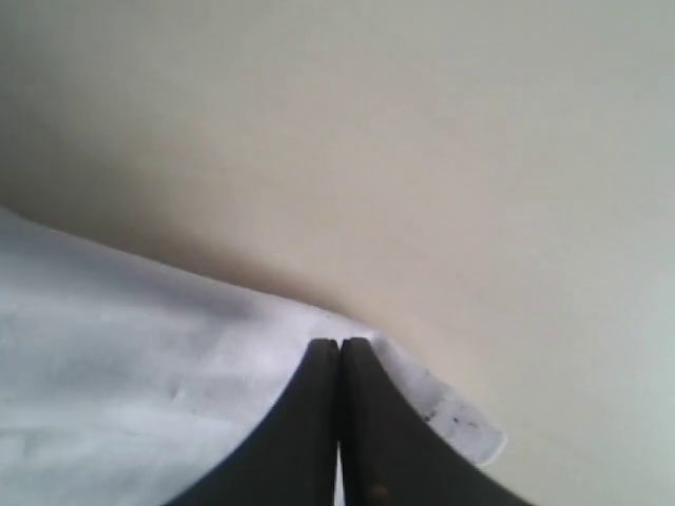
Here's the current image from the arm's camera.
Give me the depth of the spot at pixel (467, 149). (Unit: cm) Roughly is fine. 16
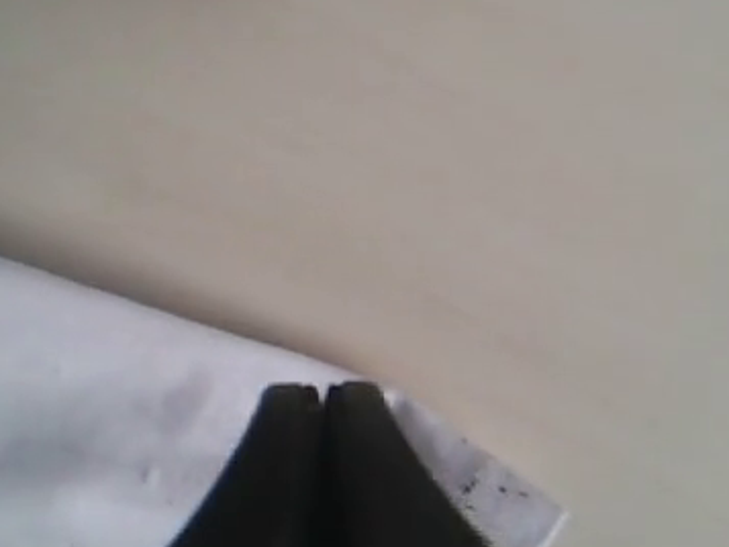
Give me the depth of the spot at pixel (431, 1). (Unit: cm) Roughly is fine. 25
